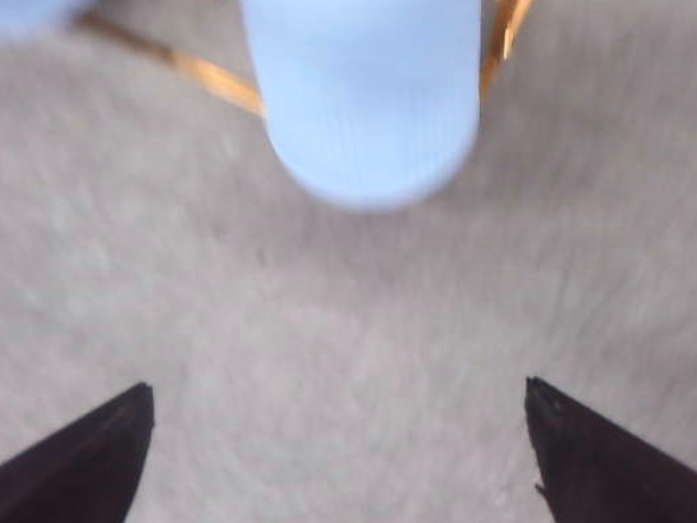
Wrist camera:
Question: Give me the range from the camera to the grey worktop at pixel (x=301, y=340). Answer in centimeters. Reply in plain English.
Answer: Roughly 26.7 centimetres from the viewpoint.

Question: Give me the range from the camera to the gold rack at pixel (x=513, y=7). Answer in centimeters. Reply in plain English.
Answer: Roughly 26.8 centimetres from the viewpoint.

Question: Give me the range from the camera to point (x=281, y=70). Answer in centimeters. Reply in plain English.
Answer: Roughly 17.1 centimetres from the viewpoint.

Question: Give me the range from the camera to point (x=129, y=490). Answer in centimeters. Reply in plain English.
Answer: Roughly 11.2 centimetres from the viewpoint.

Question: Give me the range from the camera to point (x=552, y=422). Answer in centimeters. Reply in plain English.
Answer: Roughly 11.0 centimetres from the viewpoint.

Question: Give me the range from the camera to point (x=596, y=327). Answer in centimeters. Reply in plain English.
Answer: Roughly 25.7 centimetres from the viewpoint.

